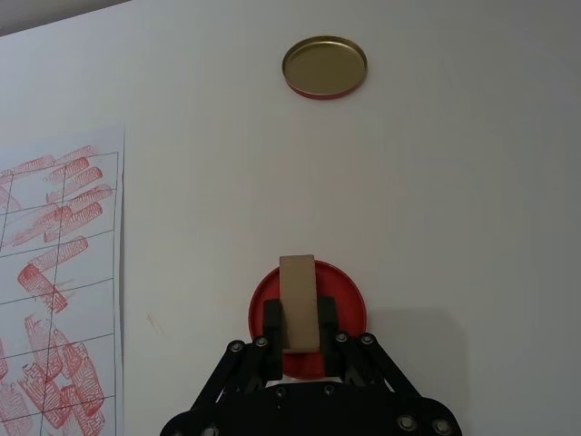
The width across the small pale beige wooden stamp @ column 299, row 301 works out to 0.6 inches.
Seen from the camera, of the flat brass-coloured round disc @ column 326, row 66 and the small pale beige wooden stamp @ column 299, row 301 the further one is the flat brass-coloured round disc.
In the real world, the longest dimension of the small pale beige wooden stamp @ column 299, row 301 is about 1.7 inches.
